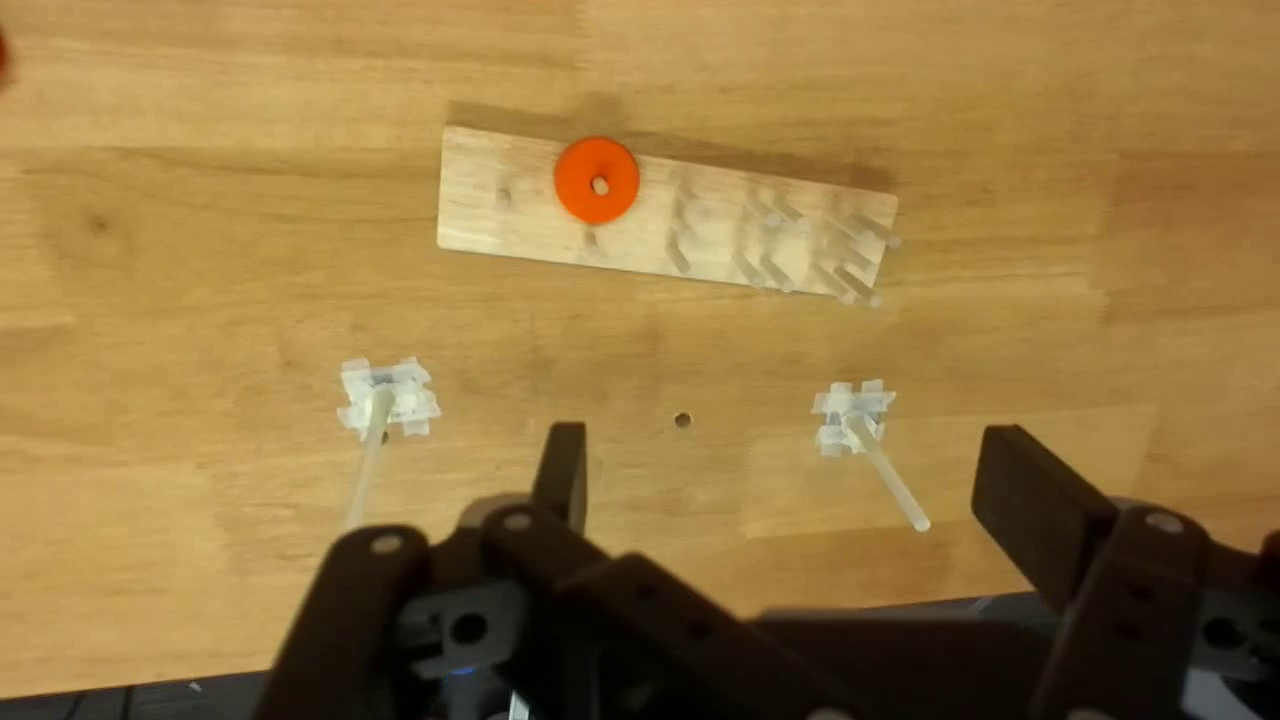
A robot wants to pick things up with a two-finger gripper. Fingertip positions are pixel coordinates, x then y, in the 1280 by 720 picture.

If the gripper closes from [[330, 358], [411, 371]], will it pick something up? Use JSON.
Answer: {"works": false, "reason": "misses"}

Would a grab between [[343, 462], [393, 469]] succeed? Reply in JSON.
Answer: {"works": true}

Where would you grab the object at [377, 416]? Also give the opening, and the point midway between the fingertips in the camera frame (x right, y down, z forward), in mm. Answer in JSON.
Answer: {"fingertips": [[342, 440], [405, 448]], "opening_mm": 29, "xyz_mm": [-133, 39, 364]}

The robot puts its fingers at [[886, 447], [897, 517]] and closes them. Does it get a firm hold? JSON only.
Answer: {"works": true}

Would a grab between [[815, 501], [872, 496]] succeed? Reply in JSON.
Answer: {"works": false, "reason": "finger_hits_object"}

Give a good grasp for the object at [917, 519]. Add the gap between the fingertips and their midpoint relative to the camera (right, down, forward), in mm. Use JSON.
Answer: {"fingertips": [[864, 482], [921, 475]], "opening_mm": 32, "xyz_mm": [130, 59, 380]}

